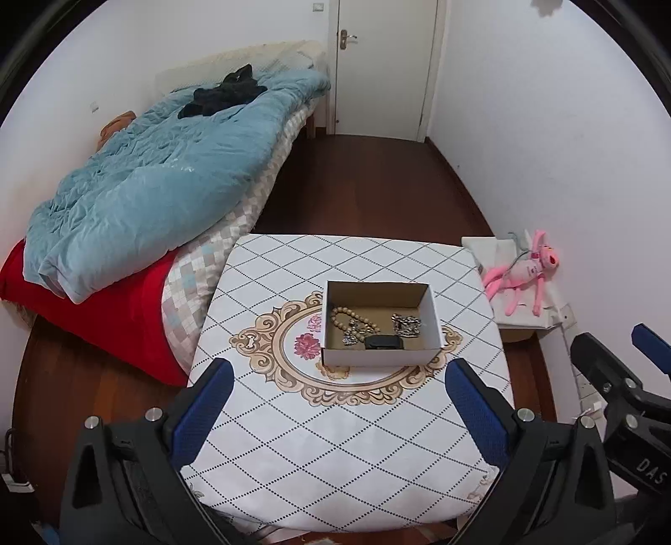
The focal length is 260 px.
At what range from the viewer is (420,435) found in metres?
0.325

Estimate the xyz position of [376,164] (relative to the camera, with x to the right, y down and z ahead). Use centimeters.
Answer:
(28.5, -88.7, 173.2)

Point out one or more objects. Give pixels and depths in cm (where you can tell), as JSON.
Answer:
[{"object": "desk", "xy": [294, 440], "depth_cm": 31.8}, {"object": "blanket", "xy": [105, 310]}, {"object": "quilt", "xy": [168, 176], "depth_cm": 44.5}, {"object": "white tablecloth", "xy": [336, 440], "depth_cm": 32.1}, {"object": "box", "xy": [380, 356], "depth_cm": 36.1}]

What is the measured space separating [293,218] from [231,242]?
77.6cm

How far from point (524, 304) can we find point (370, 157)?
1.540 meters

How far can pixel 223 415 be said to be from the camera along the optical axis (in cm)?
33.0

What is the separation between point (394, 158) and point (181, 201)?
5.874 feet

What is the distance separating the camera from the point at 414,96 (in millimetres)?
1728

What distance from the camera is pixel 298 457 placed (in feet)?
0.992

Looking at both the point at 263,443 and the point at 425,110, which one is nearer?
the point at 263,443

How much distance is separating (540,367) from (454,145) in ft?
5.161

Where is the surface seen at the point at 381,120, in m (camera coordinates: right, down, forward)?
(0.395, -1.491, 1.957)

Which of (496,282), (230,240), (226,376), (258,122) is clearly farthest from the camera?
(496,282)

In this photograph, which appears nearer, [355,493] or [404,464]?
[355,493]

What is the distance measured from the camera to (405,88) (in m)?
1.674

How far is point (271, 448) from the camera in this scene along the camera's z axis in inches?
12.12

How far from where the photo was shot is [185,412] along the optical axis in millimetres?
68

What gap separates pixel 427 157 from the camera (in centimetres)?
190.4
